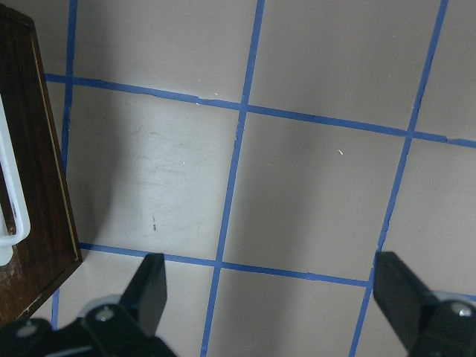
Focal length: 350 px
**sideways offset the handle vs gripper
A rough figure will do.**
Left 23 centimetres.

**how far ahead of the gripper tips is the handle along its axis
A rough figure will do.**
Approx. 16 centimetres.

